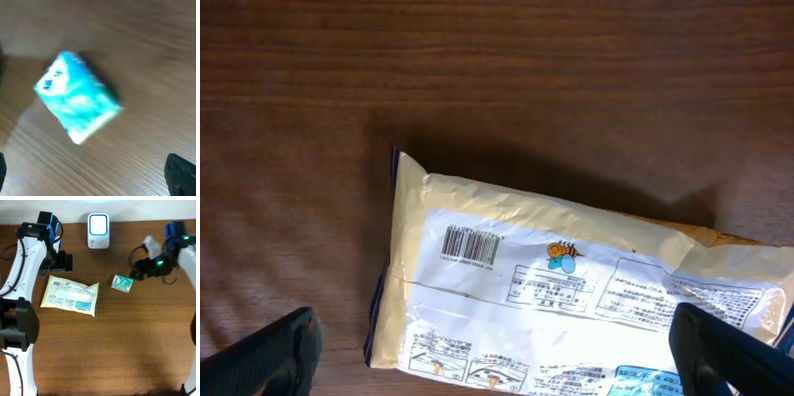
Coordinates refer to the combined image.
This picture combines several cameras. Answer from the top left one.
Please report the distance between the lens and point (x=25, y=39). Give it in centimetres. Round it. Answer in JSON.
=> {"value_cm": 21}
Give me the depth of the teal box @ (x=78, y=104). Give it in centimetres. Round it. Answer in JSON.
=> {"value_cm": 17}
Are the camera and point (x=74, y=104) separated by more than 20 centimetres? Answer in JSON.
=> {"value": false}
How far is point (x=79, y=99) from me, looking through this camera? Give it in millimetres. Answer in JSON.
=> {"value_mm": 167}
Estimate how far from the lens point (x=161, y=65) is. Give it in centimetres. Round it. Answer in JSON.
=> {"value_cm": 16}
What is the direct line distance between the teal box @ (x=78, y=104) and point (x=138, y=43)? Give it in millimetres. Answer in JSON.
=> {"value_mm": 80}
